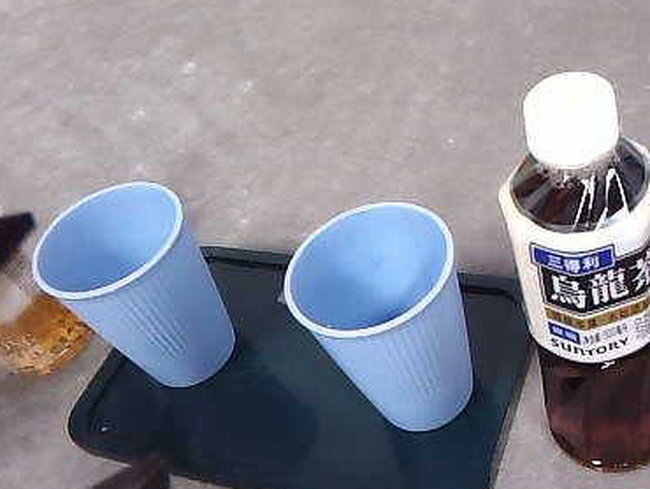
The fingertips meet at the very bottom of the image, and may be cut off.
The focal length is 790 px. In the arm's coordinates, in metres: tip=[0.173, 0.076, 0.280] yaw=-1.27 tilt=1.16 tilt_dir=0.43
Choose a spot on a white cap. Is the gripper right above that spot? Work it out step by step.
White cap: at (570, 106)
Going straight down, the gripper lands: below the picture
Offset right in the picture ≈ 0.029 m
Offset up in the picture ≈ 0.163 m
Picture right, in the arm's axes = (cos(yaw), sin(yaw)) = (cos(-1.27), sin(-1.27)) = (0.296, -0.955)
Picture up, in the arm's axes = (-sin(yaw), cos(yaw)) = (0.955, 0.296)
Move = offset right × picture right + offset up × picture up = 0.029 × (0.296, -0.955) + 0.163 × (0.955, 0.296) = (0.164, 0.021) m
Goal = tip + move = (0.173, 0.076) + (0.164, 0.021) = (0.337, 0.097) m
Length of the move = √(0.164² + 0.021²) = 0.165 m
Lined up (within 0.02 m)? 0.165 ≥ 0.02, so no
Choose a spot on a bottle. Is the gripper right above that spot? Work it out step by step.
Bottle: at (585, 201)
Going straight down, the gripper lands: below the picture
Offset right in the picture ≈ 0.029 m
Offset up in the picture ≈ 0.147 m
Picture right, in the arm's axes = (cos(yaw), sin(yaw)) = (cos(-1.27), sin(-1.27)) = (0.296, -0.955)
Picture up, in the arm's axes = (-sin(yaw), cos(yaw)) = (0.955, 0.296)
Move = offset right × picture right + offset up × picture up = 0.029 × (0.296, -0.955) + 0.147 × (0.955, 0.296) = (0.149, 0.016) m
Goal = tip + move = (0.173, 0.076) + (0.149, 0.016) = (0.322, 0.092) m
Length of the move = √(0.149² + 0.016²) = 0.150 m
Lined up (within 0.02 m)? 0.150 ≥ 0.02, so no
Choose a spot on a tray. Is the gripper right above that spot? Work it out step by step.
Tray: at (276, 426)
Going straight down, the gripper lands: below the picture
Offset right in the picture ≈ -0.165 m
Offset up in the picture ≈ 0.191 m
Picture right, in the arm's axes = (cos(yaw), sin(yaw)) = (cos(-1.27), sin(-1.27)) = (0.296, -0.955)
Picture up, in the arm's axes = (-sin(yaw), cos(yaw)) = (0.955, 0.296)
Move = offset right × picture right + offset up × picture up = -0.165 × (0.296, -0.955) + 0.191 × (0.955, 0.296) = (0.134, 0.214) m
Goal = tip + move = (0.173, 0.076) + (0.134, 0.214) = (0.307, 0.290) m
Length of the move = √(0.134² + 0.214²) = 0.252 m
Lined up (within 0.02 m)? 0.252 ≥ 0.02, so no
